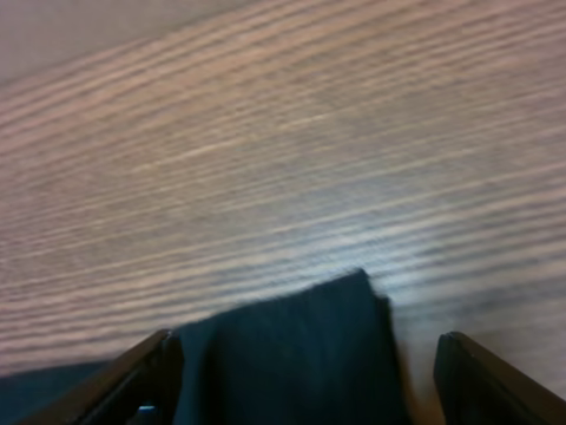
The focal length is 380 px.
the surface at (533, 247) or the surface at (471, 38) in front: The surface at (533, 247)
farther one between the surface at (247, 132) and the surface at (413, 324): The surface at (247, 132)
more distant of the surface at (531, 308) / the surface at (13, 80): The surface at (13, 80)
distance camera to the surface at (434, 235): 138 millimeters
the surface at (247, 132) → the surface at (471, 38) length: 108 millimeters
